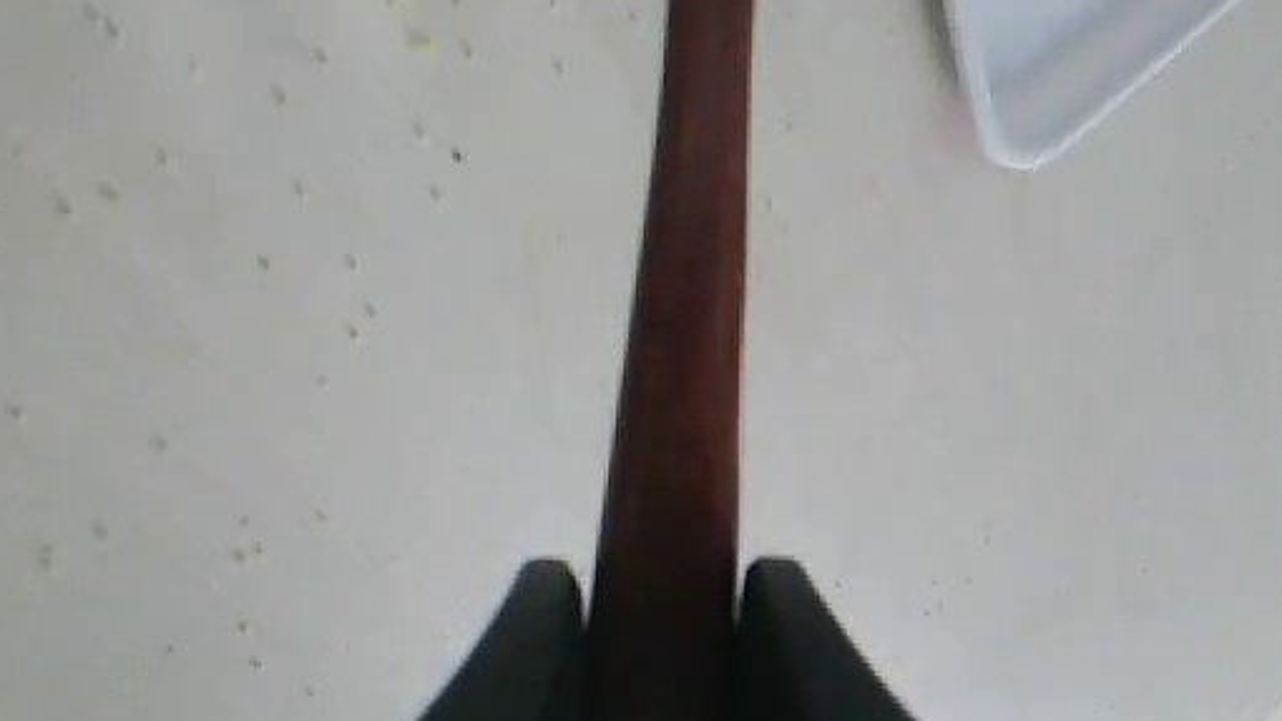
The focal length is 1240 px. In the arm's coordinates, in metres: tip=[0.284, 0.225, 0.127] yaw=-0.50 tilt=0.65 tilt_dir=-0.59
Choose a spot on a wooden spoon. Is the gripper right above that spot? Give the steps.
Wooden spoon: at (667, 536)
Going straight down, the gripper lands at: (180, 243)
Offset right in the picture ≈ -0.004 m
Offset up in the picture ≈ 0.018 m (as if seen from straight overhead; perspective puts the point's pixel below the landing spot)
Picture right, in the arm's axes = (cos(yaw), sin(yaw)) = (cos(-0.50), sin(-0.50)) = (0.878, -0.479)
Picture up, in the arm's axes = (-sin(yaw), cos(yaw)) = (0.479, 0.878)
Move = offset right × picture right + offset up × picture up = -0.004 × (0.878, -0.479) + 0.018 × (0.479, 0.878) = (0.005, 0.018) m
Target = tip + move = (0.284, 0.225) + (0.005, 0.018) = (0.289, 0.243) m
Distance to move = √(0.005² + 0.018²) = 0.019 m
Lined up (within 0.02 m)? 0.019 < 0.02, so yes
